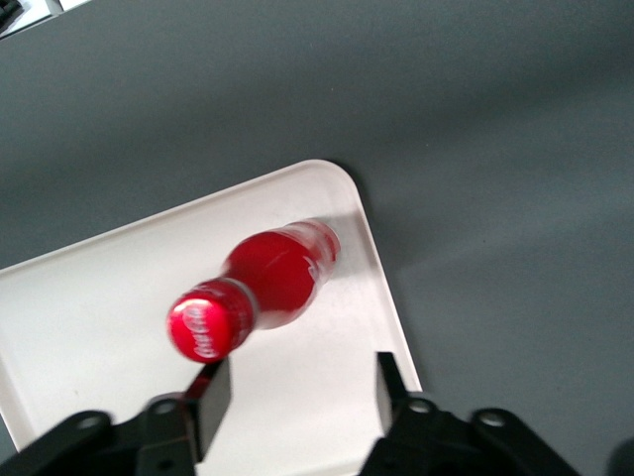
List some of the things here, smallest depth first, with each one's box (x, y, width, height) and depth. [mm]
- red plastic bottle: [167, 220, 173, 143]; 167 mm
- white tray: [0, 161, 420, 315]; 342 mm

